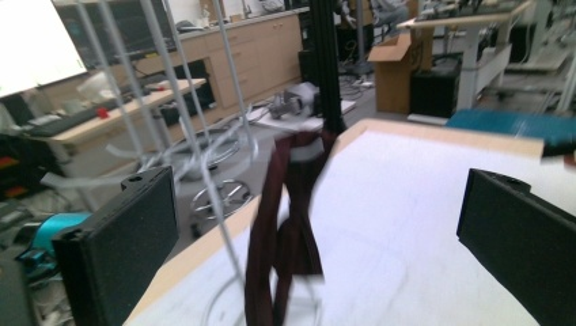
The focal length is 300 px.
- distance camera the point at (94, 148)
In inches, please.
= 62.5
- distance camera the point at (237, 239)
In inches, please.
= 17.9
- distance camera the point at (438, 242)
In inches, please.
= 15.2
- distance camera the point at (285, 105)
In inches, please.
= 99.7
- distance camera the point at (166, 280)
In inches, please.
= 16.1
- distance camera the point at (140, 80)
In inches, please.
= 70.0
